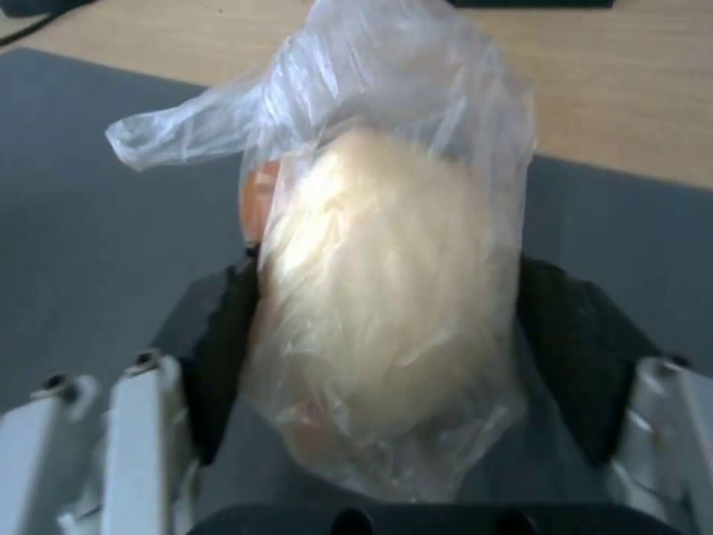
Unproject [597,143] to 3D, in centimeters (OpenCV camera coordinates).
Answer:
(11.1, -4.2, 16.7)

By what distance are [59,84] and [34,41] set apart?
12.8cm

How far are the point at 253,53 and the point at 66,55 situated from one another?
0.634 feet

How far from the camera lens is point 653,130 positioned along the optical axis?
165 millimetres

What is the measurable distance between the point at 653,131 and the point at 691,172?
24 millimetres

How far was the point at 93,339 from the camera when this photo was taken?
145 millimetres

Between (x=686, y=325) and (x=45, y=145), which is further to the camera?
(x=45, y=145)

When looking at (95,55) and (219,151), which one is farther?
(95,55)

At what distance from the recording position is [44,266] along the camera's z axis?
0.171m

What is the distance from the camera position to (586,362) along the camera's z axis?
91mm

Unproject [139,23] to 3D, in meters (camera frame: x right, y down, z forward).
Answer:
(-0.209, -0.173, 0.343)

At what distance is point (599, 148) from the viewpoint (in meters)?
0.165

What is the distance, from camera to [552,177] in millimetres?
158

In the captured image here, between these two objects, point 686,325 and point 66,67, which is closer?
point 686,325

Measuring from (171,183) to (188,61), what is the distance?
0.406 ft

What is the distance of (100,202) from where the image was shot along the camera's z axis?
19.1 cm

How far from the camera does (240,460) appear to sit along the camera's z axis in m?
0.118

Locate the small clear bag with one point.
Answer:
(387, 276)
